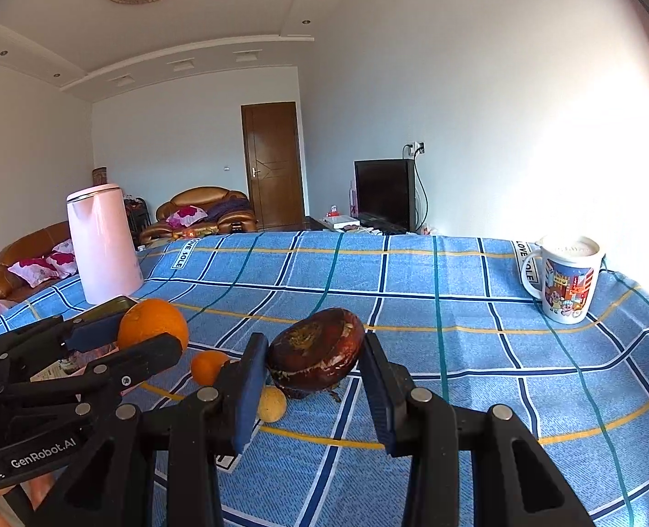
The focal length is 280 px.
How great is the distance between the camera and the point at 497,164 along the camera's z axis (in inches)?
41.60

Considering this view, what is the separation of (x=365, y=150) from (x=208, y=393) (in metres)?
2.51

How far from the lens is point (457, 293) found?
35.7cm

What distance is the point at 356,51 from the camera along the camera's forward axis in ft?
6.53

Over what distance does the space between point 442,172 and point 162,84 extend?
430.5 cm

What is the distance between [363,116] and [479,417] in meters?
2.54

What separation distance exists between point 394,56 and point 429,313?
1.97 meters

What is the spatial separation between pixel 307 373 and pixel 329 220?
2318 millimetres

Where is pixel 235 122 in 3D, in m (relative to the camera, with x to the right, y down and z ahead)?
(-1.349, -2.203, 3.819)

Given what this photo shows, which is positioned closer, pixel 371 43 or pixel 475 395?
pixel 475 395

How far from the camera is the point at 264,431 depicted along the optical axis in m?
0.18

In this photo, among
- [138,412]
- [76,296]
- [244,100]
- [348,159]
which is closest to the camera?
[138,412]

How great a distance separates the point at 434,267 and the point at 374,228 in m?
1.65

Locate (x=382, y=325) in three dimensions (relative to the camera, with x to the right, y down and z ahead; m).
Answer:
(0.066, 0.070, 0.312)

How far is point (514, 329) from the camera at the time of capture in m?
0.27

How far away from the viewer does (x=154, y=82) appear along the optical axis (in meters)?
3.14

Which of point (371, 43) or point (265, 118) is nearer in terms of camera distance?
point (371, 43)

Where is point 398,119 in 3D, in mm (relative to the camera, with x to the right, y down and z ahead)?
(520, -1000, 1735)

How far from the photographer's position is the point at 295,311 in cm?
35.9

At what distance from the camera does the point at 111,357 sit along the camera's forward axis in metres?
0.10

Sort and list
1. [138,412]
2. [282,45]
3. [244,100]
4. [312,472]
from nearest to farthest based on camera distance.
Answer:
1. [138,412]
2. [312,472]
3. [282,45]
4. [244,100]

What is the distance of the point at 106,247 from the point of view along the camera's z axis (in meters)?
0.40
